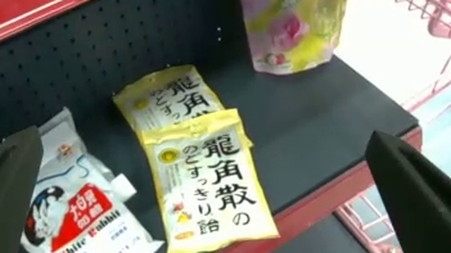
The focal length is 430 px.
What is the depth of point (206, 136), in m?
0.560
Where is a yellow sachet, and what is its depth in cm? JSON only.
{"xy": [215, 208], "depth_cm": 49.7}
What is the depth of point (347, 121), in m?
0.573
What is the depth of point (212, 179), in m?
0.518
